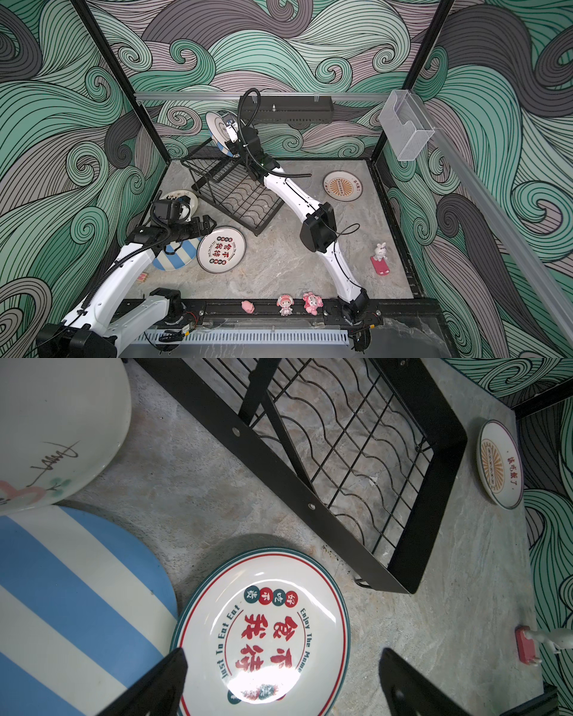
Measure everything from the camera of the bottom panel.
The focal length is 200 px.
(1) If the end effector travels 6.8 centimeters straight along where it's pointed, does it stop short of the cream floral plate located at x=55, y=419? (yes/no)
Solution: yes
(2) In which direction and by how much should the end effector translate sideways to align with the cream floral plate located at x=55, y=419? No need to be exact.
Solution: left: 7 inches
